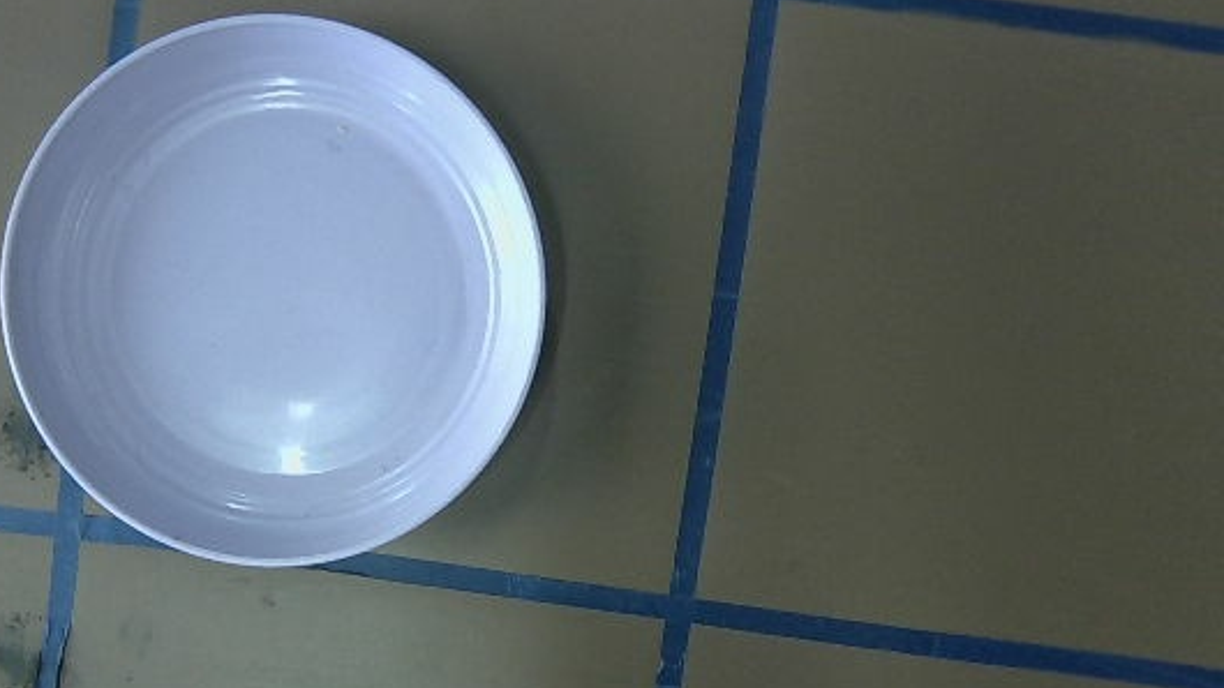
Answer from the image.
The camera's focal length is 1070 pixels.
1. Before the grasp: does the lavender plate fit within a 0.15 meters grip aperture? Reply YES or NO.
NO
